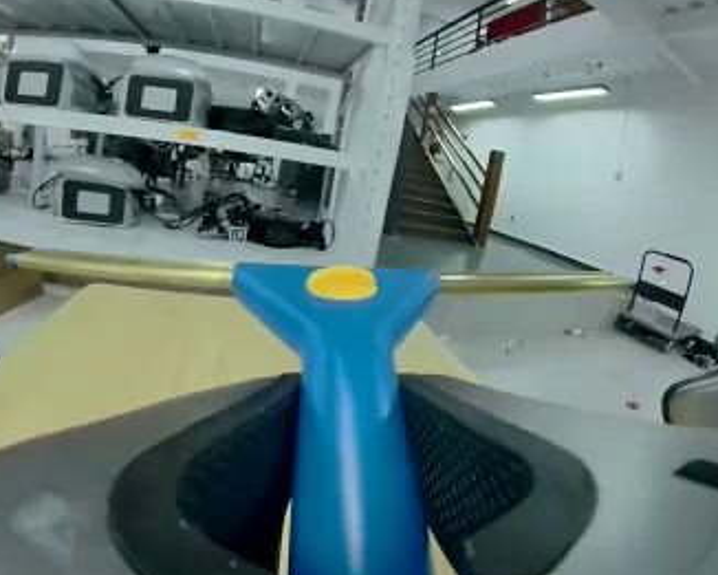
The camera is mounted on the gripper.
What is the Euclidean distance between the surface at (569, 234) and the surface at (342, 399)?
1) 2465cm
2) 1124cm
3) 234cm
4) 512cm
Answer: 4
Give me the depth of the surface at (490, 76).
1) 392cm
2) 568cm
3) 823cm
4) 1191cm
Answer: 1
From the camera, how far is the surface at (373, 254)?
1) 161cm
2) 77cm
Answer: 1
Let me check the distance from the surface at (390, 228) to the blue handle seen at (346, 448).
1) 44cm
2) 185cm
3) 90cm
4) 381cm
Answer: 4
